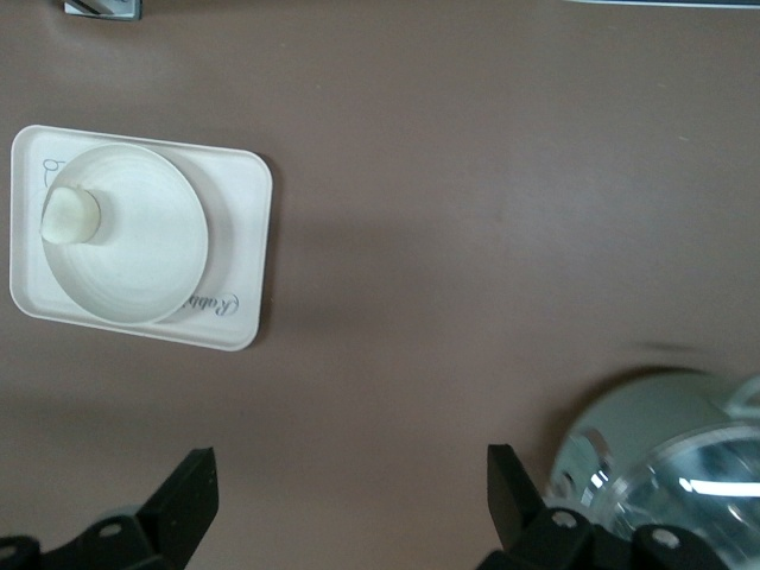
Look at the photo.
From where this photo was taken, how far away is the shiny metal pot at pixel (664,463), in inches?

14.2

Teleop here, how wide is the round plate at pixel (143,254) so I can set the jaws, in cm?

19.5

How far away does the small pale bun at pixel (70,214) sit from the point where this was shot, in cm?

48.7

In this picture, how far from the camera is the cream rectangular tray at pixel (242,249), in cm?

50.6

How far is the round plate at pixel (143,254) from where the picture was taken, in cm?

52.0

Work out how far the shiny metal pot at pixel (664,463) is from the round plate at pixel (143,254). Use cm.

55.0

